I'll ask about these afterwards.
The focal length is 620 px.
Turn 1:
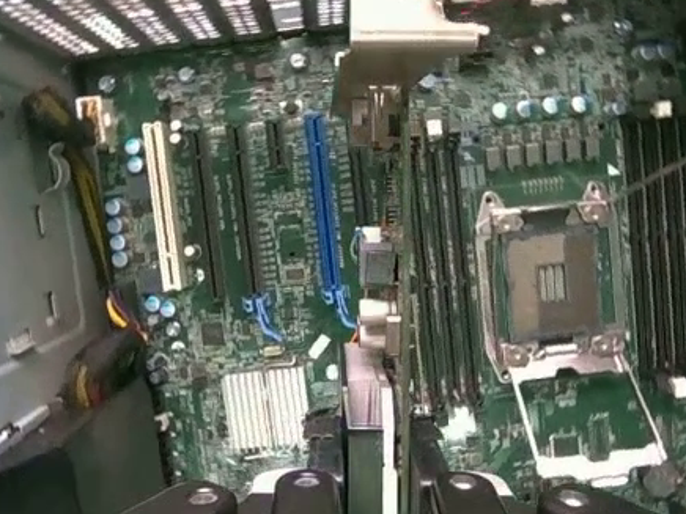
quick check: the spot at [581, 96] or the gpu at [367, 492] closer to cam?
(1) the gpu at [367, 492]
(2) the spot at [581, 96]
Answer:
(1)
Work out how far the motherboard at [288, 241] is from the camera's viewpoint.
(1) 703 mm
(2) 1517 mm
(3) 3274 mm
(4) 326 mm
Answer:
(4)
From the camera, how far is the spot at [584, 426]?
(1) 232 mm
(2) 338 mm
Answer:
(2)
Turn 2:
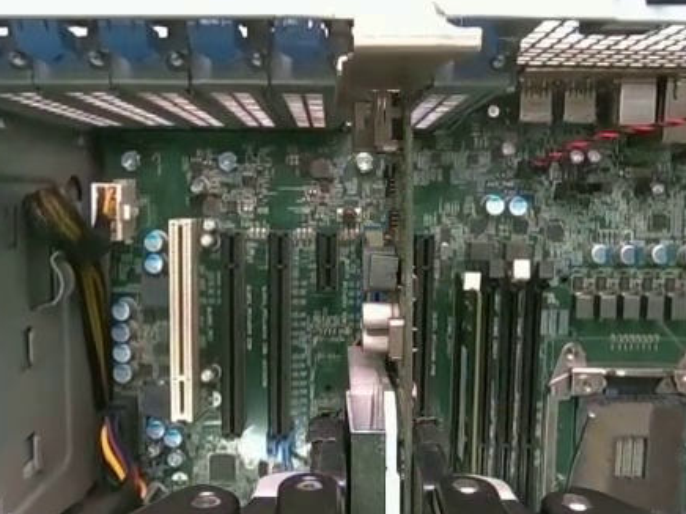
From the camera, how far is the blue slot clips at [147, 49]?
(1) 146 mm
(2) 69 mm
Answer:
(1)
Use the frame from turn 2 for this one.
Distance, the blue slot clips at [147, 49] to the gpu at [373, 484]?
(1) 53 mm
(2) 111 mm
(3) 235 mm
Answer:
(2)
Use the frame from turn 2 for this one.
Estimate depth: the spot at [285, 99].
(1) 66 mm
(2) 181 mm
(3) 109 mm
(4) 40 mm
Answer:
(2)
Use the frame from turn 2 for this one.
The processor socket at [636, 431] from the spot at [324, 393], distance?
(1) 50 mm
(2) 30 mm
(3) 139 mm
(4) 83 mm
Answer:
(3)
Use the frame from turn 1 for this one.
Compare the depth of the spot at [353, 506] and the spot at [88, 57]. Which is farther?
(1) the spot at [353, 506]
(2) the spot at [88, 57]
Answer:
(2)
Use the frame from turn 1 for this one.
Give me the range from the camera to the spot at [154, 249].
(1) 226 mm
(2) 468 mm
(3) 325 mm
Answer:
(3)
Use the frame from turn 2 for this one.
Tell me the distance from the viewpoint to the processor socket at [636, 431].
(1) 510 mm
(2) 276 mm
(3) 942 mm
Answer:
(2)
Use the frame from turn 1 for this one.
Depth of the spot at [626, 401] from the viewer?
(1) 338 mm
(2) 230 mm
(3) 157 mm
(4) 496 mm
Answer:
(1)
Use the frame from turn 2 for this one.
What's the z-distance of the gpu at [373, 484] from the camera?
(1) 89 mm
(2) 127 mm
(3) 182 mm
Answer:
(2)
